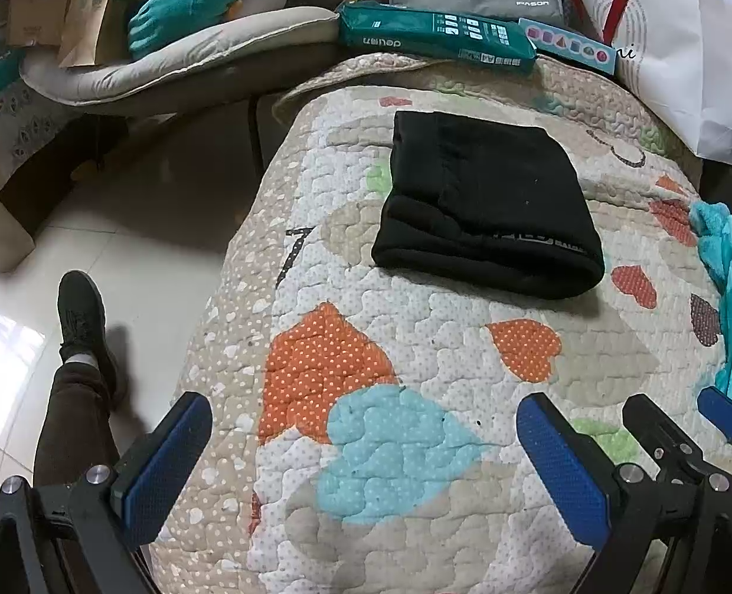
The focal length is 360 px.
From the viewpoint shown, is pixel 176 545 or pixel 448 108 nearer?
pixel 176 545

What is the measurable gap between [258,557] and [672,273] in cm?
47.4

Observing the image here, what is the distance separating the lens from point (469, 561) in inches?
6.06

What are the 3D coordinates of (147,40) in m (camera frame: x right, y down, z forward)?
(-0.369, -0.430, 0.412)

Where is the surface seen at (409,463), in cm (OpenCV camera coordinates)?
(2.5, 9.5, 19.0)

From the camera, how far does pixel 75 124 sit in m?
0.731

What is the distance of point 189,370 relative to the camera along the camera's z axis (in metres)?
0.260

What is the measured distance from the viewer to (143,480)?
64 millimetres

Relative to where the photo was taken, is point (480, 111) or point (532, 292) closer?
point (532, 292)

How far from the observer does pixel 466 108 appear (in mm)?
460

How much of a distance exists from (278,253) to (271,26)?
0.391 meters

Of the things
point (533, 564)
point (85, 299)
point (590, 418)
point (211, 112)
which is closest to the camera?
point (533, 564)

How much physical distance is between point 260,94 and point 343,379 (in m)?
0.503

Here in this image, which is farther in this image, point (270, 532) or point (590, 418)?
point (590, 418)

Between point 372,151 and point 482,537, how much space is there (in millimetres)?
361

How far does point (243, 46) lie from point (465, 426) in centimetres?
54.1

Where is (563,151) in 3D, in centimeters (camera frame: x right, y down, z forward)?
(20.4, -14.9, 31.2)

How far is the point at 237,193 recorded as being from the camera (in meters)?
0.860

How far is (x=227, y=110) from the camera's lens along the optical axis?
116.6 centimetres

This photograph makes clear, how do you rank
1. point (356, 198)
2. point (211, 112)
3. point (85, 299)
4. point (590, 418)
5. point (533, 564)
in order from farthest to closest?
point (211, 112)
point (85, 299)
point (356, 198)
point (590, 418)
point (533, 564)

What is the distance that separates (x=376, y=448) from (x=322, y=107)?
16.90 inches

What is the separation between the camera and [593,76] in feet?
1.637

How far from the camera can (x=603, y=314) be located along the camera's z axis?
0.273 metres
